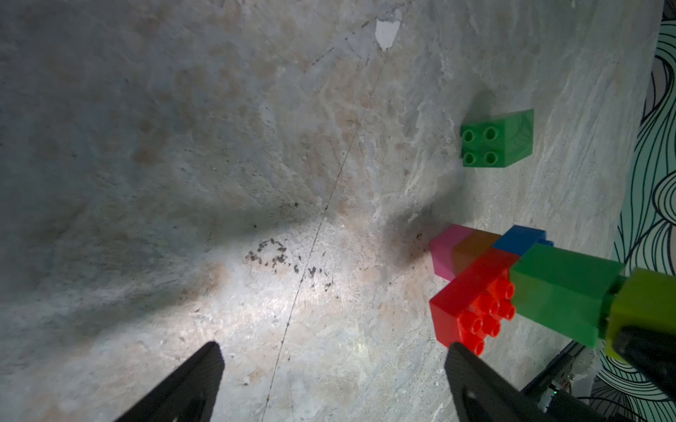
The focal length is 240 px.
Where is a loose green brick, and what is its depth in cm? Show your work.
Position in the image: (496, 139)
Edge pixels: (494, 118), (504, 167)
Size in the image = √((504 - 494)² + (167 - 118)²) = 50 px
Physical size ≈ 3.3 cm
Distance = focal length · physical size / size in the image = 240 · 3.3 / 50 = 15.8 cm
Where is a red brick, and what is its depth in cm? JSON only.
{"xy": [472, 302], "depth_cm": 13.0}
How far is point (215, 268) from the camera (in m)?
0.119
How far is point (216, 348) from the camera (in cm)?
9.1
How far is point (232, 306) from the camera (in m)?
0.126
